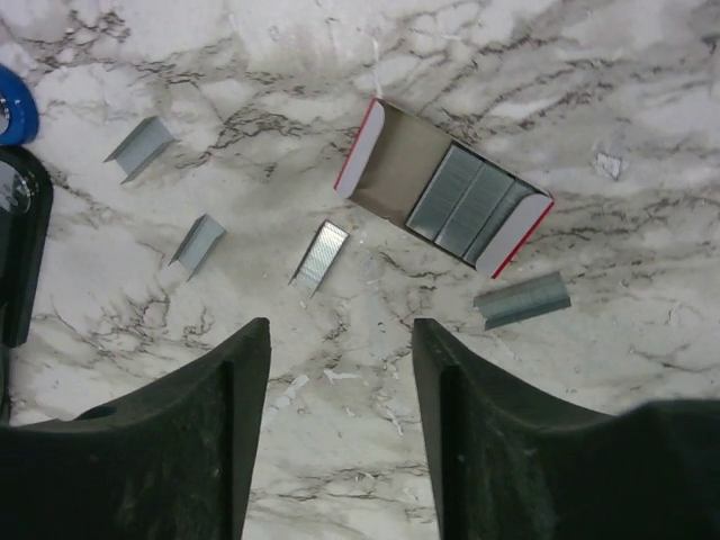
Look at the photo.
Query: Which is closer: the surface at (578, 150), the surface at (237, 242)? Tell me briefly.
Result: The surface at (578, 150), I think.
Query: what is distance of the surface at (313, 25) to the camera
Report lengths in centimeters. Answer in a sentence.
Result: The camera is 15.9 centimeters from the surface at (313, 25).
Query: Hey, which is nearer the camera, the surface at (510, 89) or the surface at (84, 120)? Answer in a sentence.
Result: The surface at (510, 89) is closer to the camera.
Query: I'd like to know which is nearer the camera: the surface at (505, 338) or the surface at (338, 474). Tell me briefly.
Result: Looks like the surface at (505, 338).
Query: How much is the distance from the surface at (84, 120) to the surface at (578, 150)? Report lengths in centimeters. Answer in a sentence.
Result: I'd say 21.5 centimeters.
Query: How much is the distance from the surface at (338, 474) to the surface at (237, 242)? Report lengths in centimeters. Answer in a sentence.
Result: It's about 15.8 centimeters.
